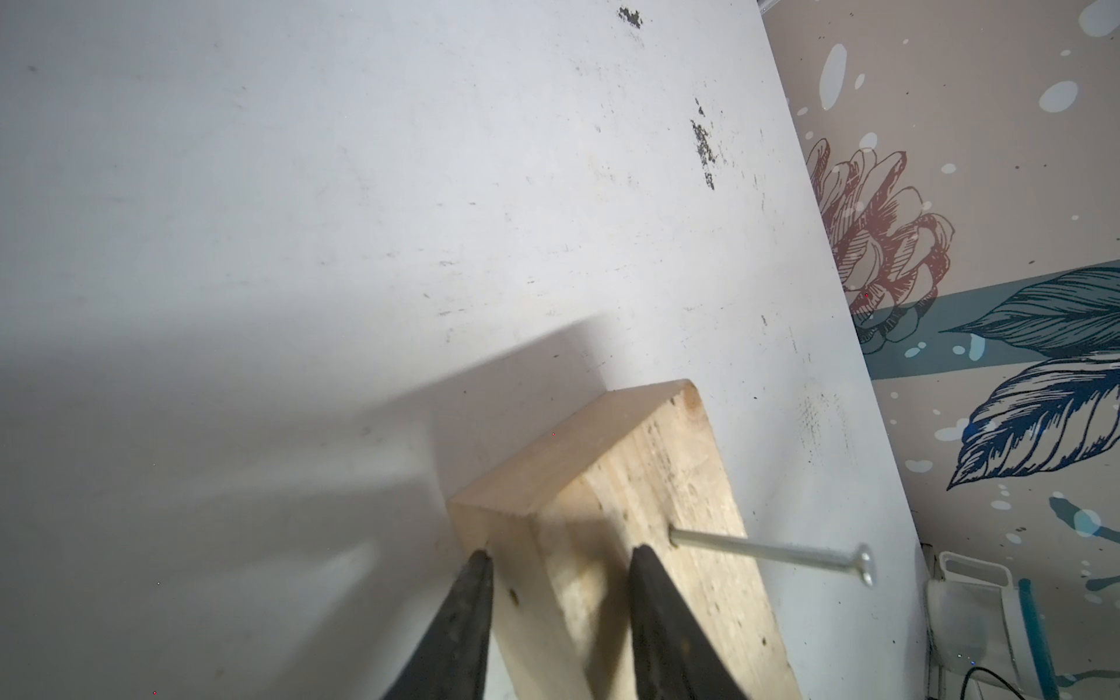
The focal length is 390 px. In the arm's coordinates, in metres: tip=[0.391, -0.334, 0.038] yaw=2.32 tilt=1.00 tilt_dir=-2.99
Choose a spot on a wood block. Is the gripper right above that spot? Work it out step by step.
Wood block: at (636, 485)
Going straight down, the gripper lands at: (557, 565)
Error right in the image: about 0.017 m
Error up in the image: about 0.017 m
Image right, in the arm's axes = (cos(yaw), sin(yaw)) = (cos(2.32), sin(2.32)) = (-0.681, 0.732)
Image up, in the arm's axes = (-sin(yaw), cos(yaw)) = (-0.732, -0.681)
Move = error right * image right + error up * image up = 0.017 * (-0.681, 0.732) + 0.017 * (-0.732, -0.681) = (-0.024, 0.001) m
Target = tip + move = (0.391, -0.334) + (-0.024, 0.001) = (0.367, -0.333) m
Distance to move = sqrt((-0.024)^2 + 0.001^2) = 0.024 m
Lined up (within 0.02 m)? 0.024 >= 0.02, so no
